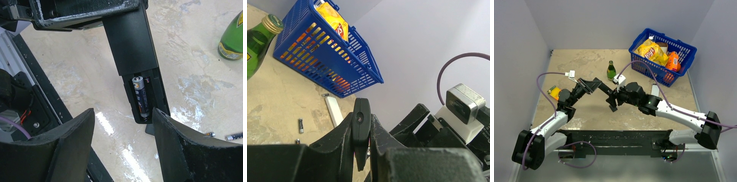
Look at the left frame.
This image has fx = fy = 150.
What is the lateral distance, with direction, from the gripper tips to the green bottle seen at (232, 38), in cm?
=> right: 20.6
For alignment with the remote control seen at (136, 45), is a left correction of the hand required?
=> No
Where along the depth axis is the green bottle seen at (232, 38), counting from the camera, in cm? Just the number.
=> 28.0
Going 6cm along the direction the fingers point: short of the remote control seen at (136, 45) still?
=> No
